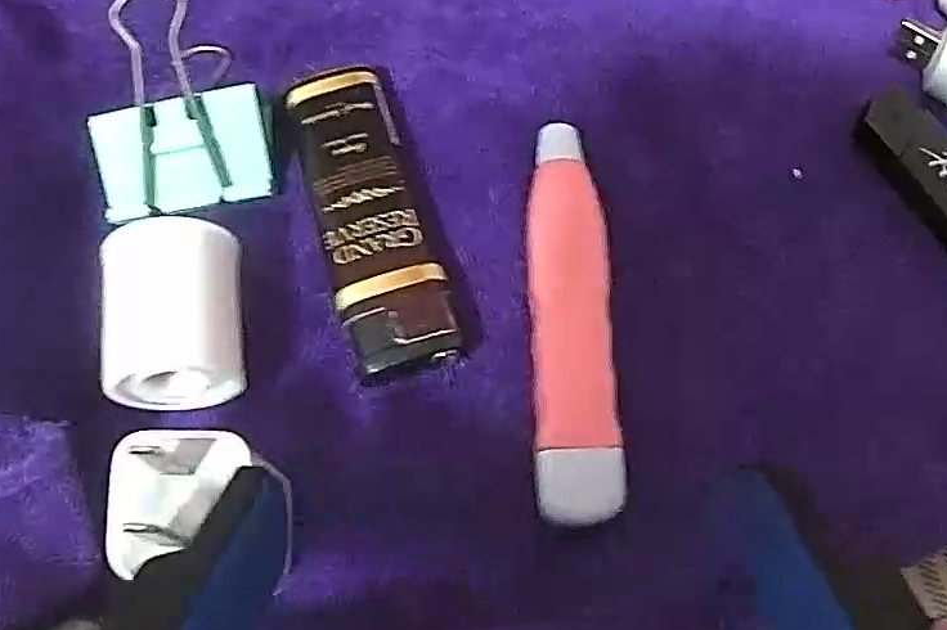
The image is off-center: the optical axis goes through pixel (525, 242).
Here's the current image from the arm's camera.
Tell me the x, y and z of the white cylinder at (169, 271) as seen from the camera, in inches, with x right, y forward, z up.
(-2.6, 5.6, 0.0)
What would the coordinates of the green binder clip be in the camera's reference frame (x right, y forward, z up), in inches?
(-3.0, 6.7, 1.1)
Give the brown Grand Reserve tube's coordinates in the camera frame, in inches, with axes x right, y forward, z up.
(-1.0, 6.3, -0.1)
